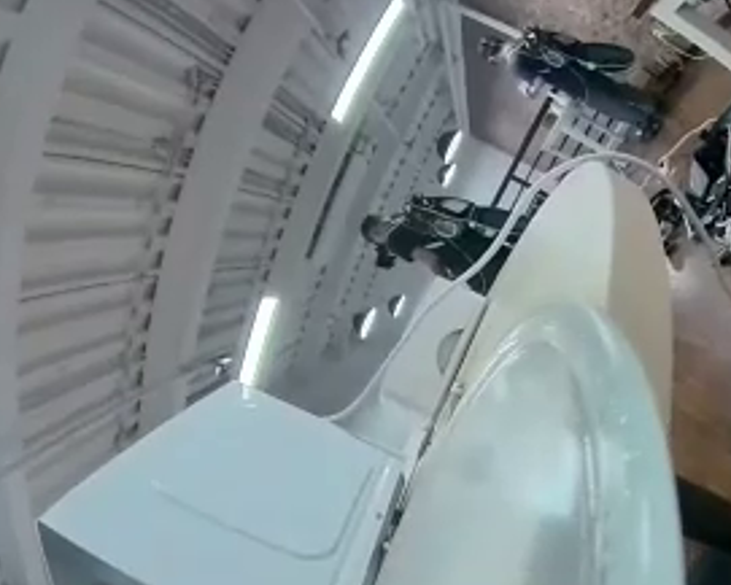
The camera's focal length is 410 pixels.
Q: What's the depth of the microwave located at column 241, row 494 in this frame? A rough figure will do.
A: 31 centimeters
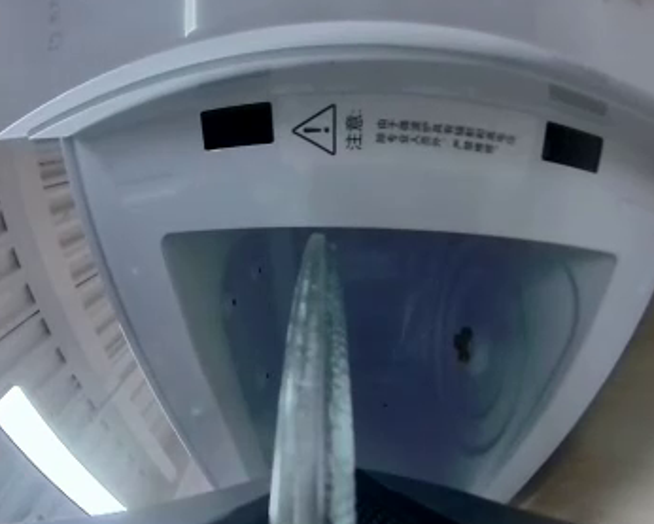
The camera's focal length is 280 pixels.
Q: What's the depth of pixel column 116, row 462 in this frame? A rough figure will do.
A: 163 centimeters
